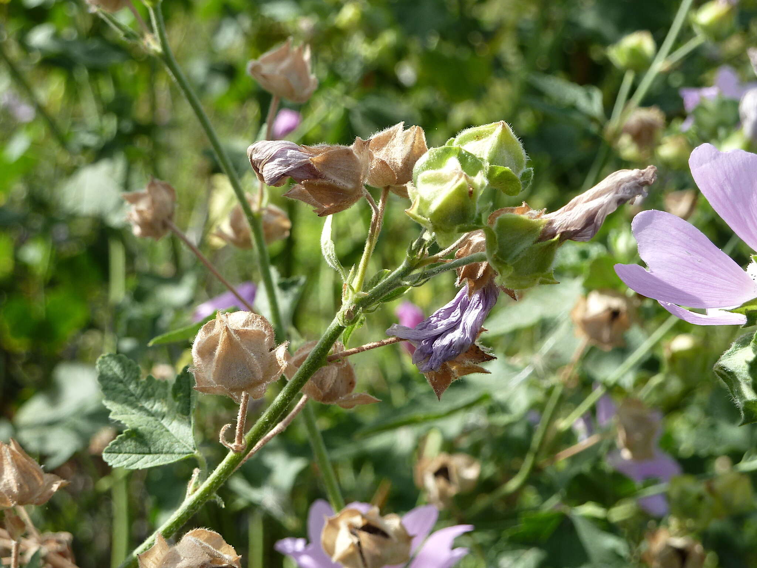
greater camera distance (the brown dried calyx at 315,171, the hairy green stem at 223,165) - the hairy green stem
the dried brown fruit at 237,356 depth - 20.0 centimetres
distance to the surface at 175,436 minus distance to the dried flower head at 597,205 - 3.6 centimetres
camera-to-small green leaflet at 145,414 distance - 23.0 centimetres
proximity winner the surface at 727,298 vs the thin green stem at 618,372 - the surface at 727,298
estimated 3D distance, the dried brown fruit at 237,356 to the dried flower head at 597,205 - 6.7 centimetres
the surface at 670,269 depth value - 20.0 centimetres
